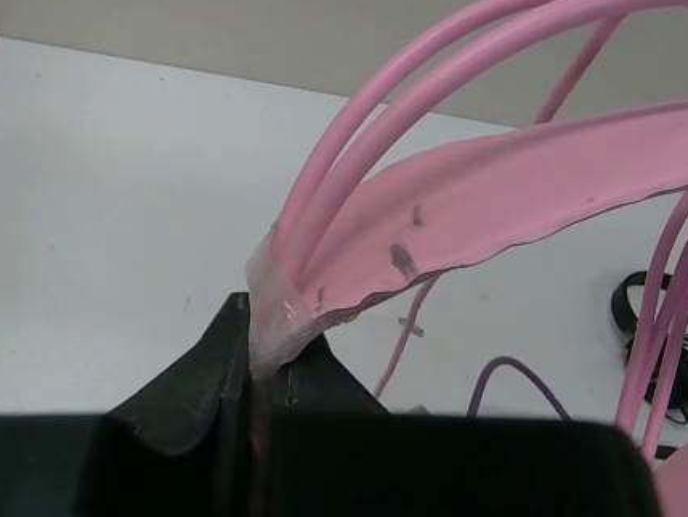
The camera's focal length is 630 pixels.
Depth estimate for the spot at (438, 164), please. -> About 123 millimetres
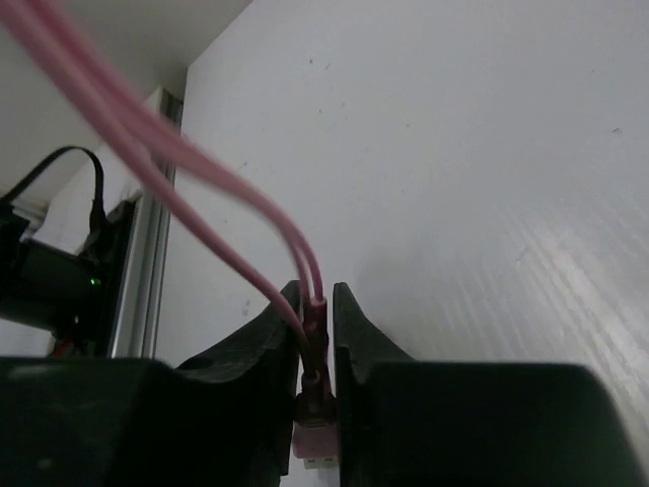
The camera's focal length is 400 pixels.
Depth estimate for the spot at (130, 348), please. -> About 278 millimetres
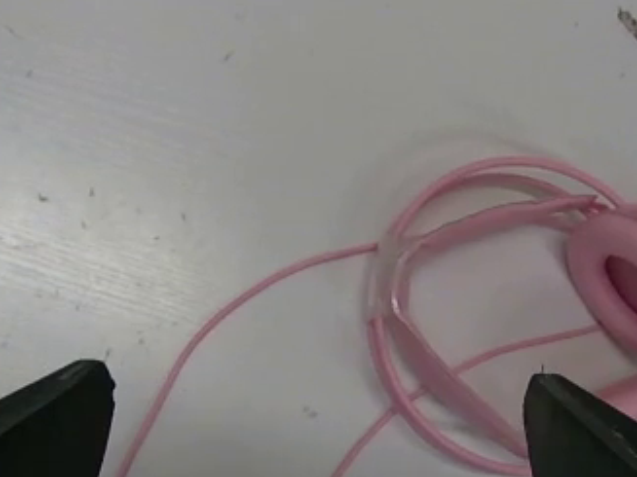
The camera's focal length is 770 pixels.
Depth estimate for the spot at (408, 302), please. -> About 462 millimetres
